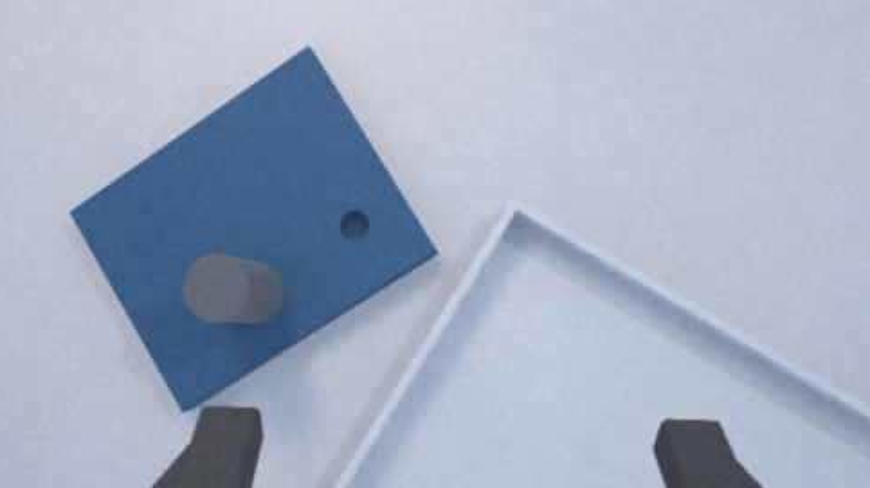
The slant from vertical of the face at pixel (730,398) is 90°.
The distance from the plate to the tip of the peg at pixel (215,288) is 0.05 metres.
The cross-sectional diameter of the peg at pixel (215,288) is 0.03 metres.
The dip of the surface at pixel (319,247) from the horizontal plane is 0°.
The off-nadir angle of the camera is 9°.
